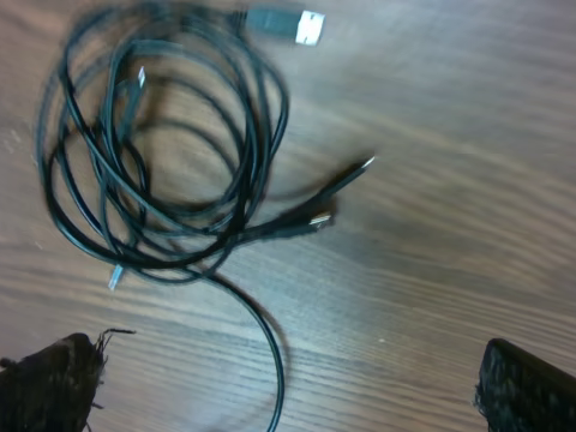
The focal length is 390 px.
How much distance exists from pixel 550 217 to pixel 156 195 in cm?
24.6

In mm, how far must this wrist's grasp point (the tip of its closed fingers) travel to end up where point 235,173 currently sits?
166

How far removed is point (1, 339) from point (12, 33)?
24.3 cm

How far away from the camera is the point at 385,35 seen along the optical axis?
211 mm

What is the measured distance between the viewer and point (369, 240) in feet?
0.813

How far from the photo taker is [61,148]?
9.91 inches

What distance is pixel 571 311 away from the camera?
24.0cm

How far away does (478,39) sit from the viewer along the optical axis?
20.4 centimetres

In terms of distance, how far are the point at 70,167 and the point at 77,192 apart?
2.5cm

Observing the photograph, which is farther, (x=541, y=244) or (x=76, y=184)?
(x=76, y=184)

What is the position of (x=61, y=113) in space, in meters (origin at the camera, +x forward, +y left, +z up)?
(0.254, 0.148, 0.067)

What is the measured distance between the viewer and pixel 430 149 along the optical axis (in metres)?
0.225

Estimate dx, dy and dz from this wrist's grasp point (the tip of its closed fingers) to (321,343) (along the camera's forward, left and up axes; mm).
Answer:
(183, -22, -57)

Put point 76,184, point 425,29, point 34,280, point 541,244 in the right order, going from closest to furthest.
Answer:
point 425,29 → point 541,244 → point 76,184 → point 34,280

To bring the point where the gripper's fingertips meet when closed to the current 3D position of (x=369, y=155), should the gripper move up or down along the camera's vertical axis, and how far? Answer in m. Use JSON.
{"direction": "up", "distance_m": 0.071}

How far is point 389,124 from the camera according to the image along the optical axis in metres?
0.224

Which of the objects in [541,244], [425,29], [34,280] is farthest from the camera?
[34,280]

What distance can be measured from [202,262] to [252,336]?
6.7cm

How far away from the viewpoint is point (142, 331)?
30.1 centimetres

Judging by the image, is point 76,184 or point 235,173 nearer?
point 235,173

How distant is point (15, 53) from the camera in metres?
0.249

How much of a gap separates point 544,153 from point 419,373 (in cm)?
16.5

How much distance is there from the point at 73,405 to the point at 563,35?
0.258 meters

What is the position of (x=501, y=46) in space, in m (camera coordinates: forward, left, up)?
(0.203, -0.113, 0.090)

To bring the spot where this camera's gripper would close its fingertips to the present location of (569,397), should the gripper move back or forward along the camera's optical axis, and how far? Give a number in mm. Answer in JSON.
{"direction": "back", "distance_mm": 29}

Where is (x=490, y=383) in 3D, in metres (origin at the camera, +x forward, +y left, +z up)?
(0.091, -0.048, -0.040)

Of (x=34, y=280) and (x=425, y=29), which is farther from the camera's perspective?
(x=34, y=280)
